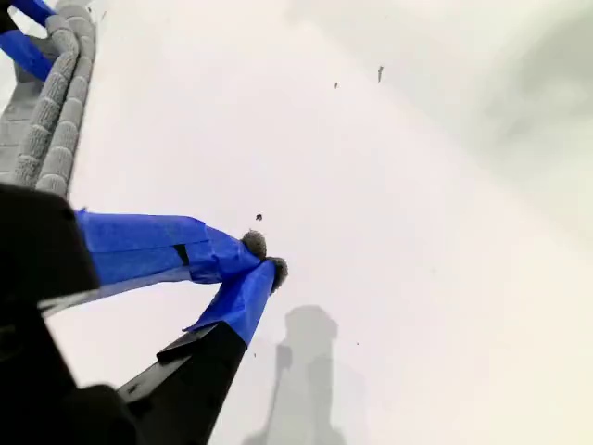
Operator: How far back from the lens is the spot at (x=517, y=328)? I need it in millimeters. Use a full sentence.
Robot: Measured from the camera, the spot at (x=517, y=328) is 138 mm away.
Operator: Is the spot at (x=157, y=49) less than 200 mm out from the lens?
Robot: No.
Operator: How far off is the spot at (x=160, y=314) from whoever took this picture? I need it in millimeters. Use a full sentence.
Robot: The depth of the spot at (x=160, y=314) is 200 mm.
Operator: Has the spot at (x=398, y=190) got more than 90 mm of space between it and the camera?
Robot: Yes.
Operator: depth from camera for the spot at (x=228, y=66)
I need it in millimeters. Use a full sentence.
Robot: The spot at (x=228, y=66) appears at a camera distance of 263 mm.
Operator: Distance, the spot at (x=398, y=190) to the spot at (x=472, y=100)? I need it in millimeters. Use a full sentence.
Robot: As the crow flies, the spot at (x=398, y=190) to the spot at (x=472, y=100) is 47 mm.
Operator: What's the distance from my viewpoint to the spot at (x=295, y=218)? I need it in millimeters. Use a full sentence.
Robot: Looking through the camera, the spot at (x=295, y=218) is about 192 mm away.
